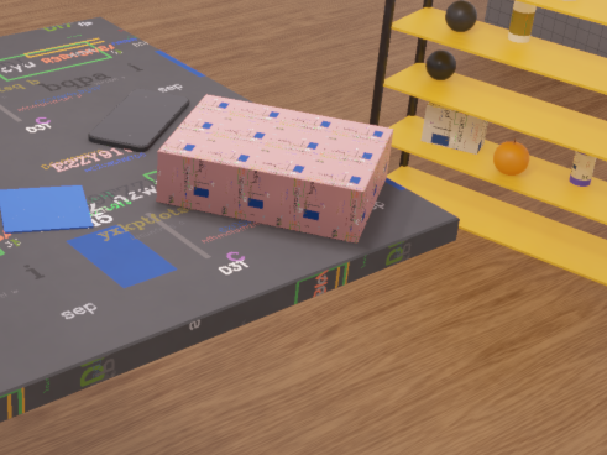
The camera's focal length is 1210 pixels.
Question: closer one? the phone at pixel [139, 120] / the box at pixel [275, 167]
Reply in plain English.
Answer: The box is the nearer one.

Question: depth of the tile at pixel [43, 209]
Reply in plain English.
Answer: It's 4.0 ft away.

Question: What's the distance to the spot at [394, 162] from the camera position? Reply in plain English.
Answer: I'd say 9.6 ft.

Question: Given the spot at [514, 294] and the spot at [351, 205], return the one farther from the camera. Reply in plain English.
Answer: The spot at [514, 294] is the more distant one.

